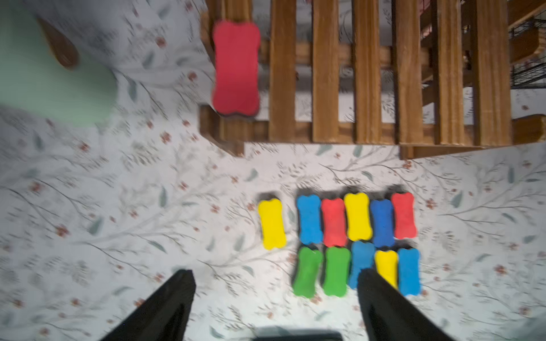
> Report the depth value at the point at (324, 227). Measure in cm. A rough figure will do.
About 30 centimetres
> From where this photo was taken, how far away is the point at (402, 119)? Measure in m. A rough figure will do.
About 0.18 metres
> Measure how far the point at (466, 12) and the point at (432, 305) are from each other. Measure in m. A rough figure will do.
About 0.40 metres
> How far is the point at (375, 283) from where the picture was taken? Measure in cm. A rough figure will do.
About 8 centimetres
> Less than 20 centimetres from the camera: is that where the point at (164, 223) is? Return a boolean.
False
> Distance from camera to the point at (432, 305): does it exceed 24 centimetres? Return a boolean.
True
